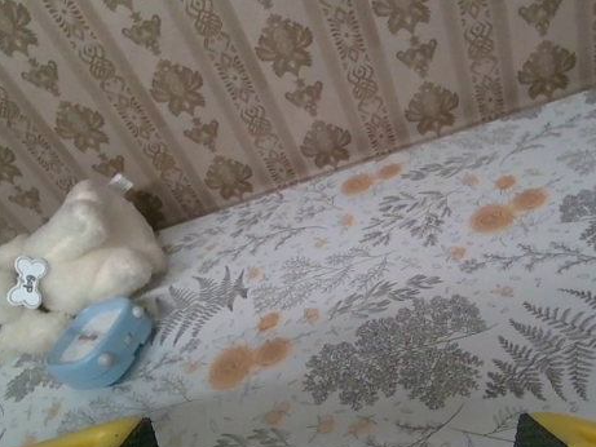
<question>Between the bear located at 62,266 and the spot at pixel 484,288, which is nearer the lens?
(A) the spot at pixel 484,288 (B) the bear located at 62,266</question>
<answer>A</answer>
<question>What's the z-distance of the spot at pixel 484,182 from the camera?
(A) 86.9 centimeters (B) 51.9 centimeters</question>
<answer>B</answer>
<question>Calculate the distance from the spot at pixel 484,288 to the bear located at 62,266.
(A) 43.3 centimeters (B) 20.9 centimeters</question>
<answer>A</answer>
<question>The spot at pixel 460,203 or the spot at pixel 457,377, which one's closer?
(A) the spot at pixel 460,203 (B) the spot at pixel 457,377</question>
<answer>B</answer>
